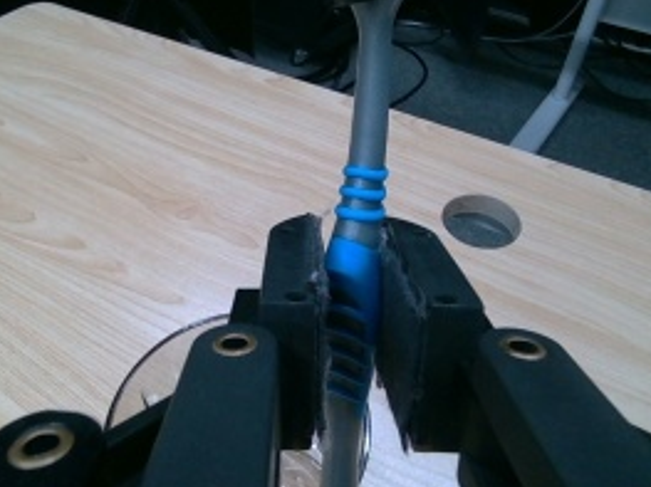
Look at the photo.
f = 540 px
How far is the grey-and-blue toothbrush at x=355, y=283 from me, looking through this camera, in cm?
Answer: approx. 9.6 cm
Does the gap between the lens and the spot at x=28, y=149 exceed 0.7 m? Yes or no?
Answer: no
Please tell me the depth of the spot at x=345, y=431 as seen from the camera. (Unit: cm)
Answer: approx. 9.9 cm
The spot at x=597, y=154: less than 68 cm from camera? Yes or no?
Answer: no
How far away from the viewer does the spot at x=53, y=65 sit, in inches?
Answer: approx. 19.3 in
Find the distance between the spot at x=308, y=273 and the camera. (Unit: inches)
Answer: approx. 3.4 in
